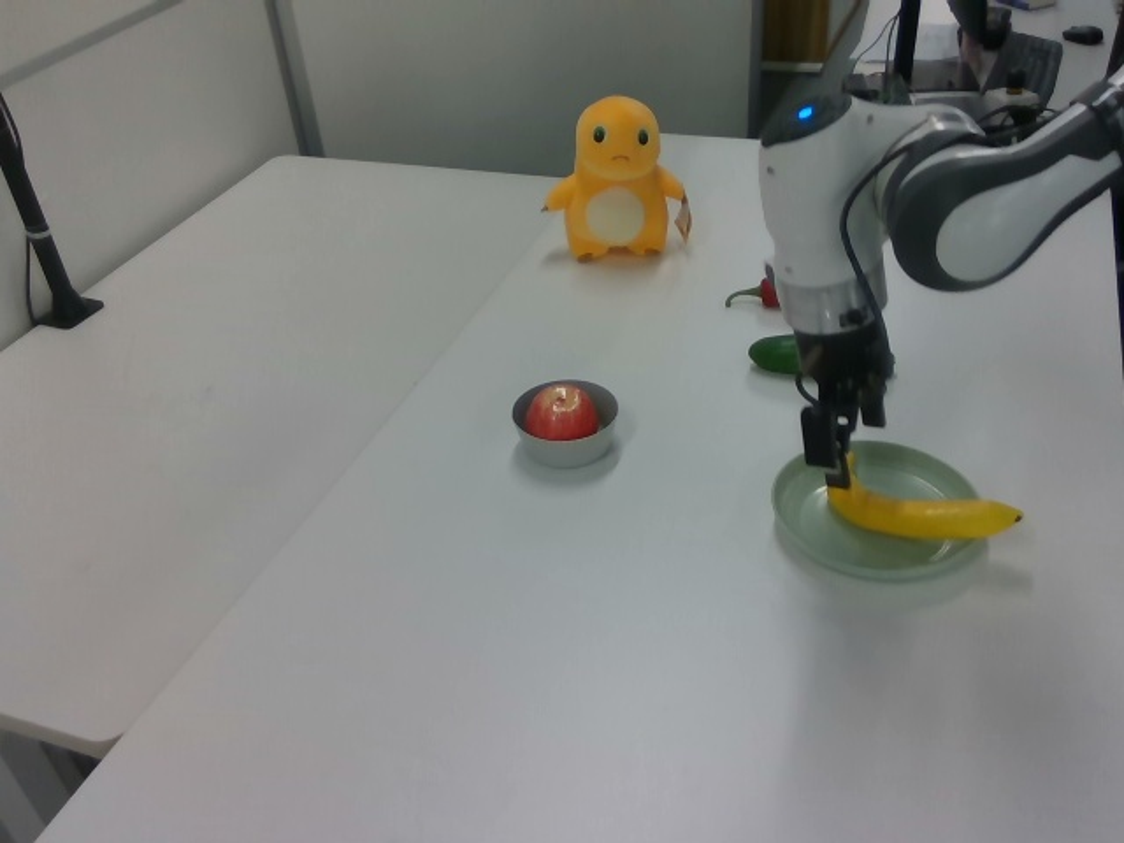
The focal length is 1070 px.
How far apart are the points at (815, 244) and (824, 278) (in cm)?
3.1
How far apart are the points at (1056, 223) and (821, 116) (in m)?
0.183
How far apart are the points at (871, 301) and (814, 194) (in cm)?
11.5
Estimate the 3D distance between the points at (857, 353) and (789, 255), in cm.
11.0
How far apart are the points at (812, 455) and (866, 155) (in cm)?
26.5
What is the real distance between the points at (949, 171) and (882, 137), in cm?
8.5
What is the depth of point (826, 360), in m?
0.911
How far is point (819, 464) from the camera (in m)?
0.942
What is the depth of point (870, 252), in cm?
85.5
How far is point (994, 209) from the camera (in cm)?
72.9
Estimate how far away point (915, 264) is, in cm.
76.7
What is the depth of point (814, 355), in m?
0.916
